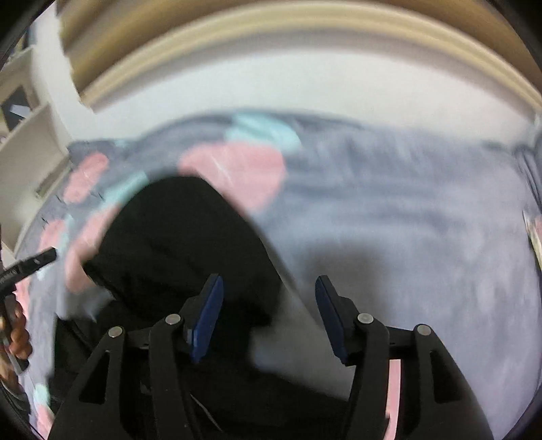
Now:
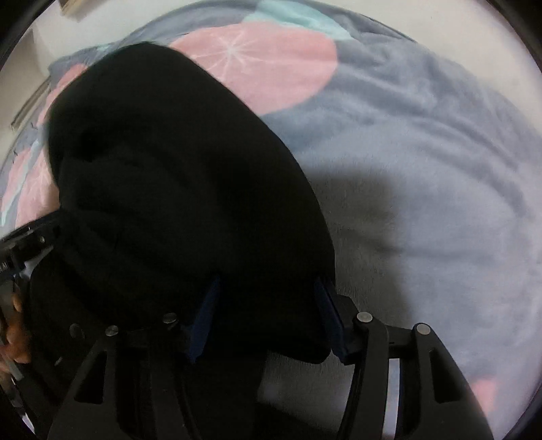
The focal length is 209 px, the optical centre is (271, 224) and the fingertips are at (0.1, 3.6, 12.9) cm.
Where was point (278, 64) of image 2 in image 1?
[250, 175]
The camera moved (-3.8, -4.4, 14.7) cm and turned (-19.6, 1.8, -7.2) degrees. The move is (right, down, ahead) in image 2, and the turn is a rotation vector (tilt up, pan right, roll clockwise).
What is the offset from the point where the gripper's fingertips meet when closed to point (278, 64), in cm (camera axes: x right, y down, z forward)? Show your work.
Same point in image 1: (250, 175)
Lens distortion: too large to triangulate
Depth ≈ 16.5 cm
Right of the camera ≈ 0.7 cm
Down from the camera ≈ -16.2 cm
From the fingertips = (right, down, depth) − fingertips = (0.7, -16.2, 16.5) − (0.1, 3.6, 12.9) = (0.6, -19.8, 3.6) cm
If I closed now, would that point be between the fingertips? no
